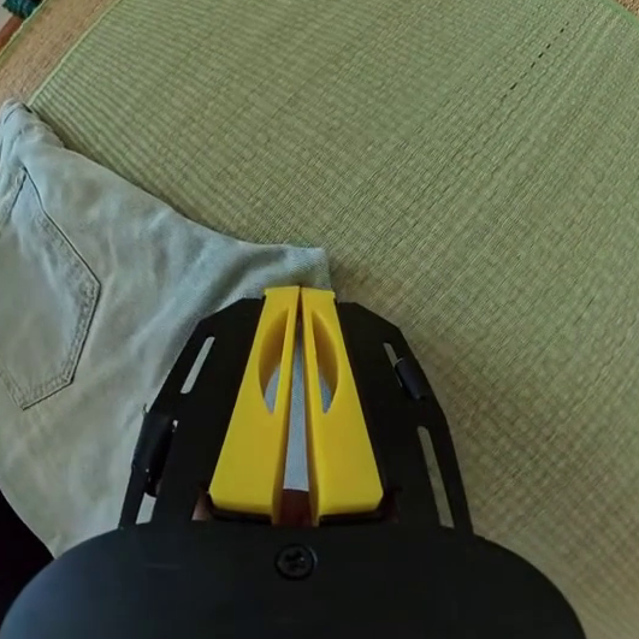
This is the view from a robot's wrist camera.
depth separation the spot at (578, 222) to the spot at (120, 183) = 3.3 centimetres
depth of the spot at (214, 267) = 20.2 centimetres
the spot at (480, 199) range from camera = 18.4 centimetres
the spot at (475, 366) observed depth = 18.4 centimetres
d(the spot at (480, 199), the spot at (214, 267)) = 17.0 centimetres
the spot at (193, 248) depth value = 20.4 centimetres
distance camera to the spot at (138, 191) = 20.4 centimetres
